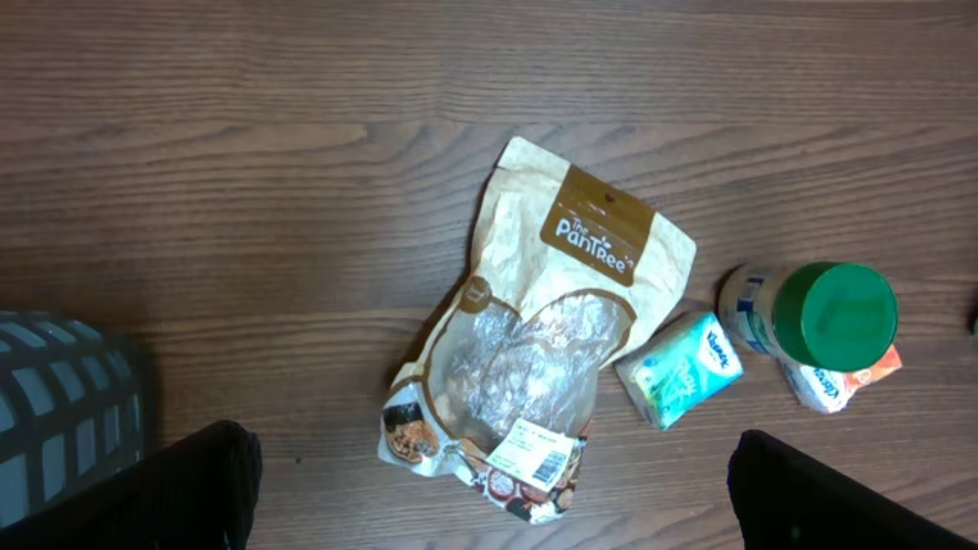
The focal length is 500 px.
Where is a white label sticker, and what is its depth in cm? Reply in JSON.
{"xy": [531, 456], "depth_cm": 30.6}
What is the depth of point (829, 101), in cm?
37.7
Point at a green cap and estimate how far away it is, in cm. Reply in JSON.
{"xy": [836, 315], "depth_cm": 28.7}
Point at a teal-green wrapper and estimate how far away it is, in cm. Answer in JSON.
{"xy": [683, 365], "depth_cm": 33.1}
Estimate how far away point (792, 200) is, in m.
0.374
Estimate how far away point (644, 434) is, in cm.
36.0
